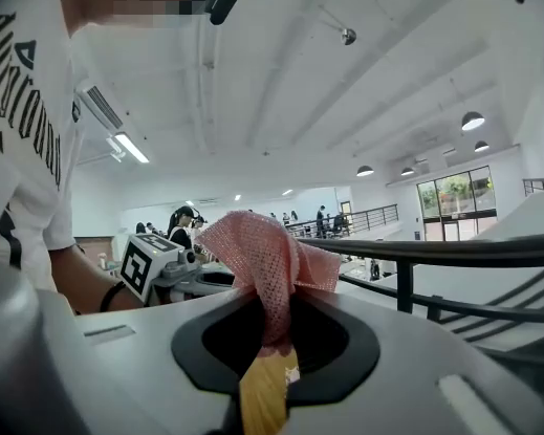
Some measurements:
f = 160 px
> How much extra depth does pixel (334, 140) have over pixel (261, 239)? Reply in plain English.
Behind pixel (261, 239), at a greater camera distance, sits pixel (334, 140), by 4.52 metres.
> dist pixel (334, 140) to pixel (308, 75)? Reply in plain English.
The distance from pixel (334, 140) to pixel (308, 75) is 2.70 metres.
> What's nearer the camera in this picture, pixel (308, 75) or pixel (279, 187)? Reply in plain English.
Between pixel (308, 75) and pixel (279, 187), the one more in the foreground is pixel (308, 75).
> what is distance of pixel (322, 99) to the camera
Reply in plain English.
The camera depth at pixel (322, 99) is 2.98 metres.
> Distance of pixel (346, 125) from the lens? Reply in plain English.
The estimated depth of pixel (346, 125) from the camera is 3.92 metres.
